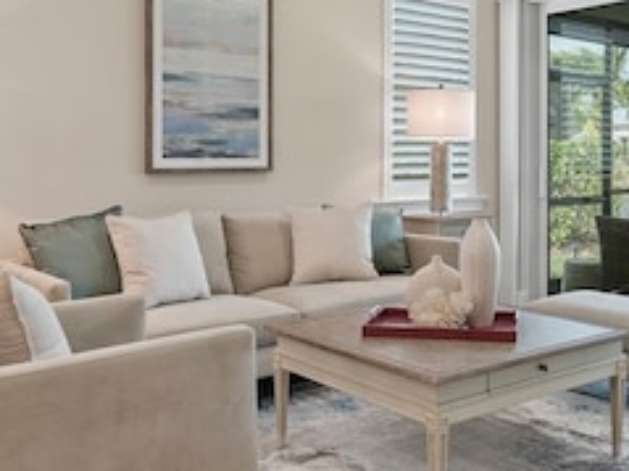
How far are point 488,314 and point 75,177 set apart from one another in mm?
2288

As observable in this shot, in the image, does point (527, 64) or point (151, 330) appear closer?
point (151, 330)

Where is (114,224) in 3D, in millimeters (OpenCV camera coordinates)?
(-906, -62, 3966)

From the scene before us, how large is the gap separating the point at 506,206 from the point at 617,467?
333 cm

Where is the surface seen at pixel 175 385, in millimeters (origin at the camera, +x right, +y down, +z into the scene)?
(-344, 376, 2203)

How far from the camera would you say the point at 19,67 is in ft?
13.4

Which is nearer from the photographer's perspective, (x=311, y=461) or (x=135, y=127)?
(x=311, y=461)

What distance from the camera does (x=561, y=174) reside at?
5.95 meters

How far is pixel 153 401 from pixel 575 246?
4.43 meters

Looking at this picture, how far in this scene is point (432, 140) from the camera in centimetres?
527

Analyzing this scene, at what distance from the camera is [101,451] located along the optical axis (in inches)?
82.8

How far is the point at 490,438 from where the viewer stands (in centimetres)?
332

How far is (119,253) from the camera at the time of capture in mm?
3903

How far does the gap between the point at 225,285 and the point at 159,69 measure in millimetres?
1212

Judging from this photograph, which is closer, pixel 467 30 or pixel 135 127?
pixel 135 127

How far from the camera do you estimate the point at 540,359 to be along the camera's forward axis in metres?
2.78

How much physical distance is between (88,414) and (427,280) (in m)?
1.48

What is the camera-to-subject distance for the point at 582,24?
569cm

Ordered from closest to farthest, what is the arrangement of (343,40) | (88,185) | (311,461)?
(311,461) < (88,185) < (343,40)

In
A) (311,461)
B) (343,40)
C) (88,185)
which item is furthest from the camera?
(343,40)

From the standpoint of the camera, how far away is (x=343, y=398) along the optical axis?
12.9 ft

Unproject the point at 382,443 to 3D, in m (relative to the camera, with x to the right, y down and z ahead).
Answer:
(0.29, 0.82, 3.33)

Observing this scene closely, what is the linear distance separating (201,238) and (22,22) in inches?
52.7
